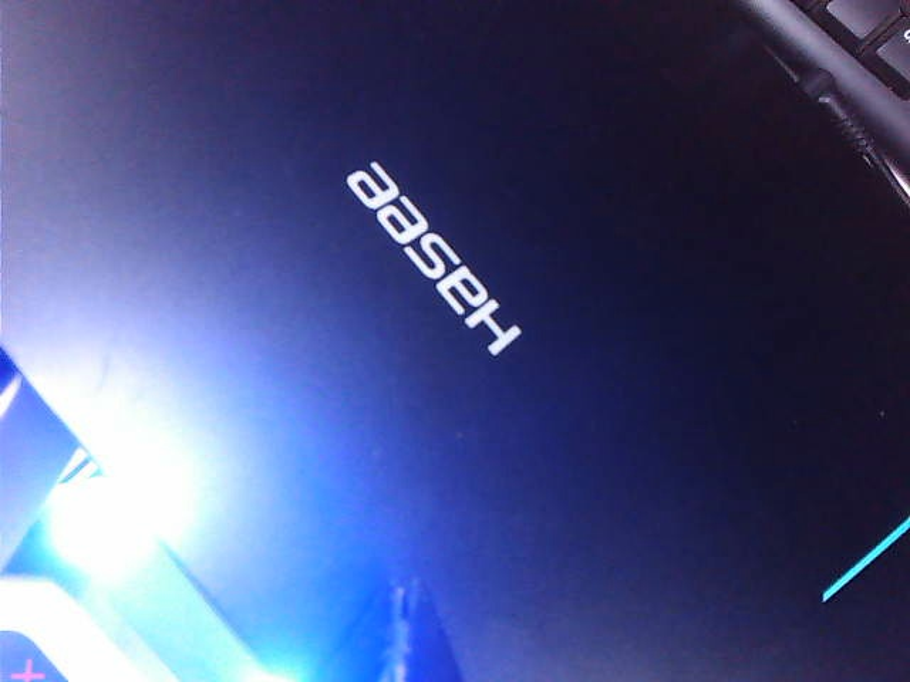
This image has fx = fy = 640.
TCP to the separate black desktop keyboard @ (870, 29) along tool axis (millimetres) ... 192
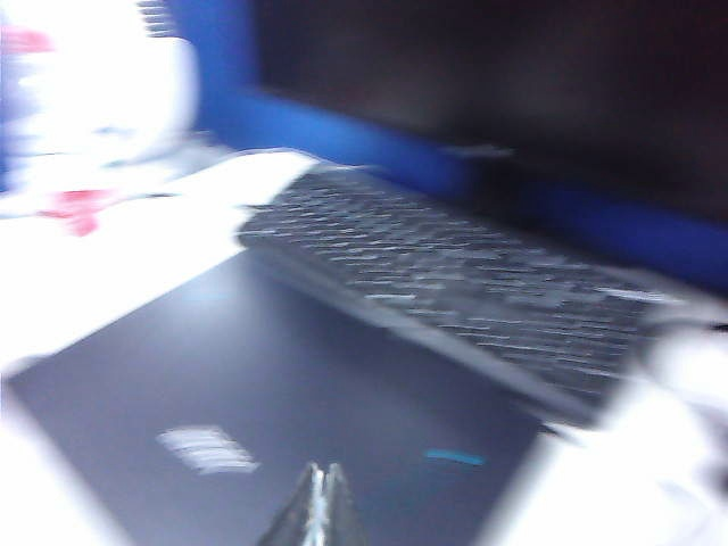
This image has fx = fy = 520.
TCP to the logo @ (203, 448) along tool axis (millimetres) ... 164
